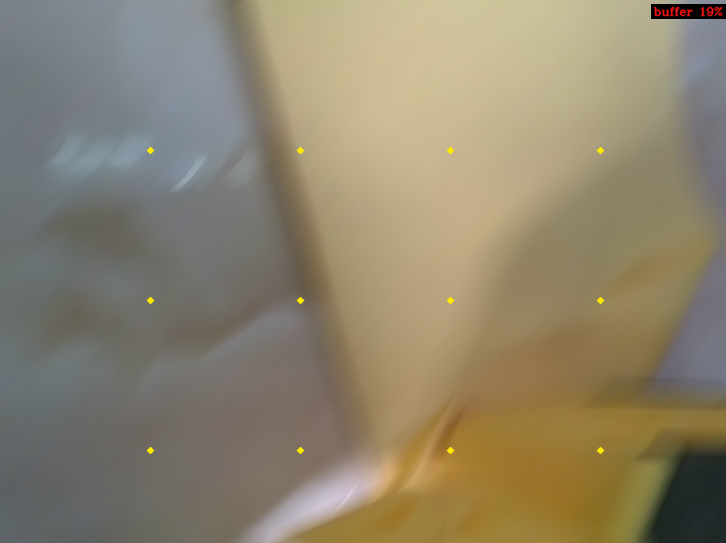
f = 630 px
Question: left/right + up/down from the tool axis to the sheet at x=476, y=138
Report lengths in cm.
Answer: 0.6 right, then 4.8 up

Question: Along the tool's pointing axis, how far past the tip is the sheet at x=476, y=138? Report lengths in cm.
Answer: 3.4

